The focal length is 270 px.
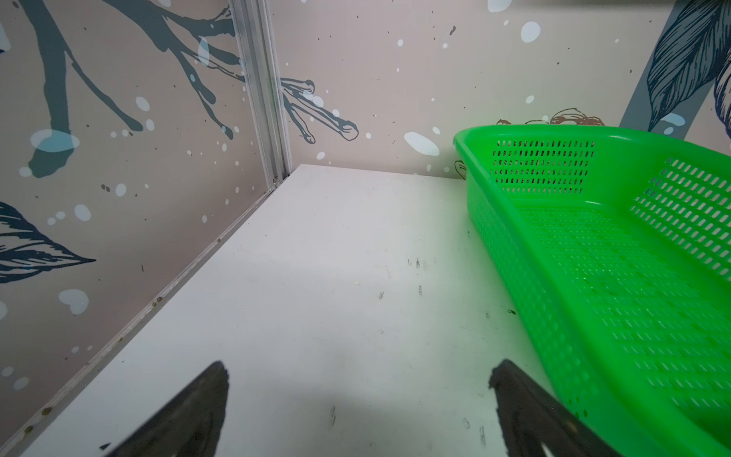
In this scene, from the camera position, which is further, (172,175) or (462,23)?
(462,23)

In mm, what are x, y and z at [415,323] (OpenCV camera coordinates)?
(45, 80, 247)

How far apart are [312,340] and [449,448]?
0.399 feet

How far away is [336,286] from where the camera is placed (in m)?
0.281

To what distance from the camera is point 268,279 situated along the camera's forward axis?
288mm

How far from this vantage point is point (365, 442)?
0.179 meters

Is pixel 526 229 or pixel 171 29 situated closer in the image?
pixel 526 229

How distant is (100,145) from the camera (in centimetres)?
25.0

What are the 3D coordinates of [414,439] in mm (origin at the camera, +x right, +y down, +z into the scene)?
(32, 128, 181)

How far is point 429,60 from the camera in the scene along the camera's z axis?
404 mm

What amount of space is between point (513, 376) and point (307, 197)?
0.371 meters

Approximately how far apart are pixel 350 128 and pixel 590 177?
372mm

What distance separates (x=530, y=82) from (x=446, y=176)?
0.174 meters

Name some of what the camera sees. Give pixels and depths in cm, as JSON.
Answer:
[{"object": "tray wall", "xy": [517, 275], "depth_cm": 23.5}]

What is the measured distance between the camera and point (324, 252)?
1.052ft

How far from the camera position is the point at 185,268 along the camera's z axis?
1.199 feet

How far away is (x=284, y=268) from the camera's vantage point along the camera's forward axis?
0.984 ft

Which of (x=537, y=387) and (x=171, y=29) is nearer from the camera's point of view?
(x=537, y=387)
